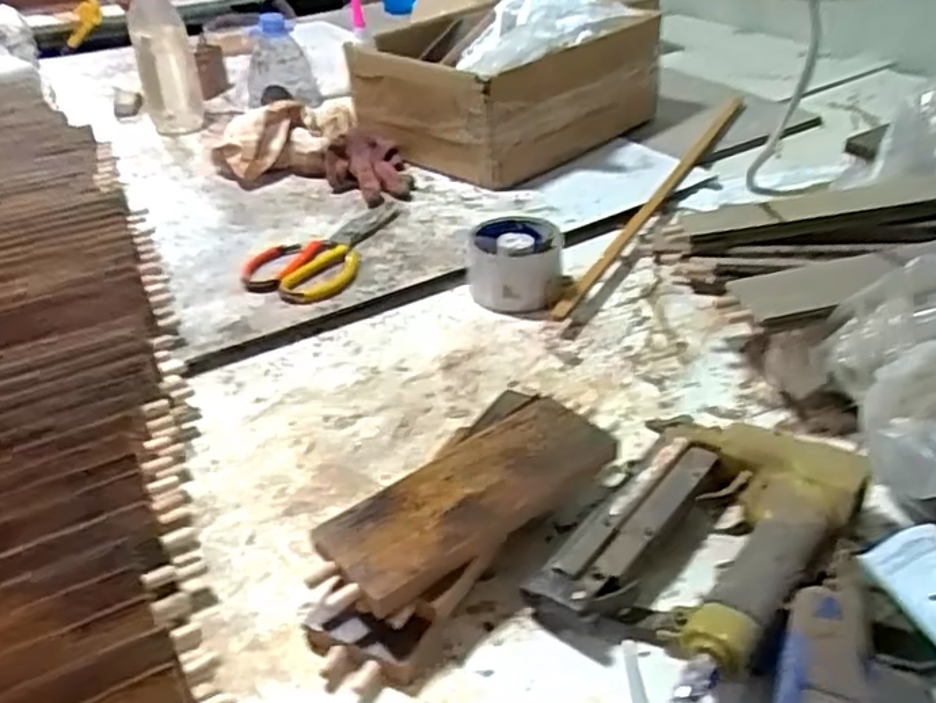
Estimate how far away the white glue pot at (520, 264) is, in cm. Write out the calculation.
Edge pixels: (515, 215), (515, 314)
Physical size ≈ 8.8 cm
Size in pixels = 314 − 215 = 99 px
Focal length ≈ 820 px
Distance from the camera = focal length × physical size / size in pixels = 820 × 8.8 / 99 = 72.9 cm
